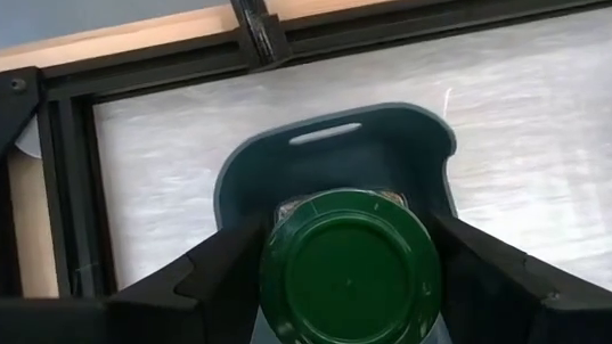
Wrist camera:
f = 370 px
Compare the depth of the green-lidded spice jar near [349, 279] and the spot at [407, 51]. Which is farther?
spot at [407, 51]
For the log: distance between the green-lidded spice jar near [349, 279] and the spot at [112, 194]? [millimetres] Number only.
183
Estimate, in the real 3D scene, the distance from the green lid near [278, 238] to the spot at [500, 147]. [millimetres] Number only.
173
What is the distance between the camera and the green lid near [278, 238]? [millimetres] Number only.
85
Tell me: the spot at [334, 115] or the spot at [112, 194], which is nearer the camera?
spot at [334, 115]
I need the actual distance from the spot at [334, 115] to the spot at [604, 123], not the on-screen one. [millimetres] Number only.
166
